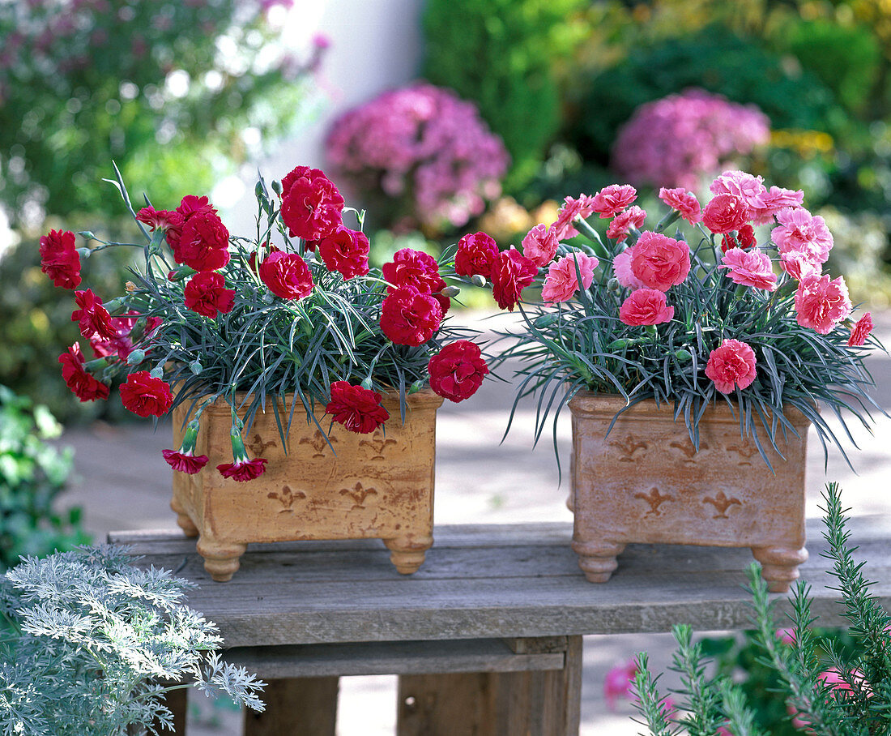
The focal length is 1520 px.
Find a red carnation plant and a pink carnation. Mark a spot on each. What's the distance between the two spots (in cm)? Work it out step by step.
Red carnation plant: pixel (265, 319), depth ≈ 117.3 cm
Pink carnation: pixel (803, 235), depth ≈ 117.0 cm
Difference in the image plane ≈ 41.8 cm
Depth difference = 117.3 − 117.0 = 0.3 cm
Straight-line distance = √(difference in the image plane² + depth difference²) = √(41.8² + 0.3²) = 41.8 cm
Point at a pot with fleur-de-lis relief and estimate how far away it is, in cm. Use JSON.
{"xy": [312, 484], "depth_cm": 119.8}
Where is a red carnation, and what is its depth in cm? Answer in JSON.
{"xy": [310, 203], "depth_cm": 111.8}
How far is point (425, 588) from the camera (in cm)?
121.6
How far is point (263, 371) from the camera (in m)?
1.142
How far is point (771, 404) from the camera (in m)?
1.166
